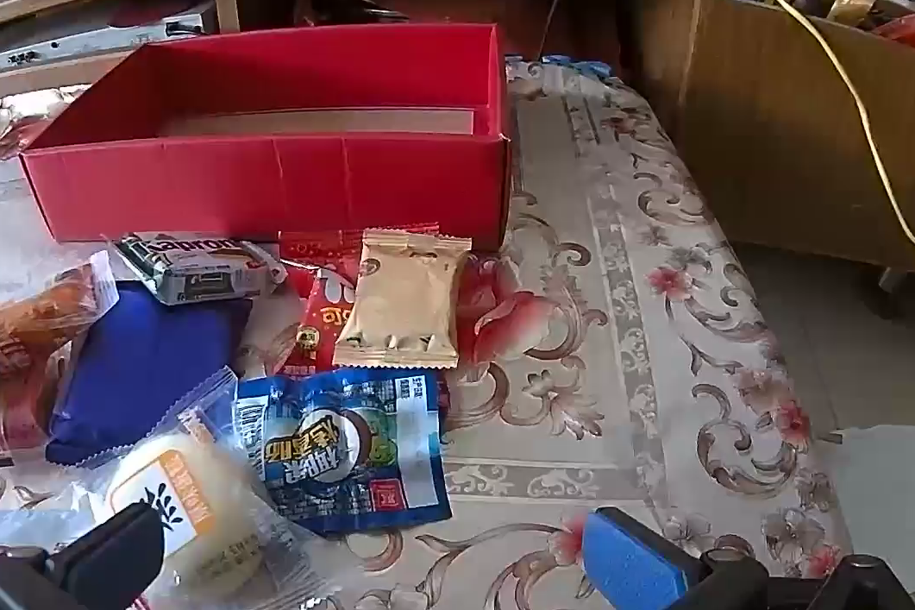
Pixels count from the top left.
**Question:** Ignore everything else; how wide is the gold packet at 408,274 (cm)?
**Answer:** 4.3 centimetres

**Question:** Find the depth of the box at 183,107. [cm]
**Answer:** 48.0 centimetres

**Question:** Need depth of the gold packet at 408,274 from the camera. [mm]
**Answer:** 282 millimetres

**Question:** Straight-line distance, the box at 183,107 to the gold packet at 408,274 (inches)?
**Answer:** 12.3 inches

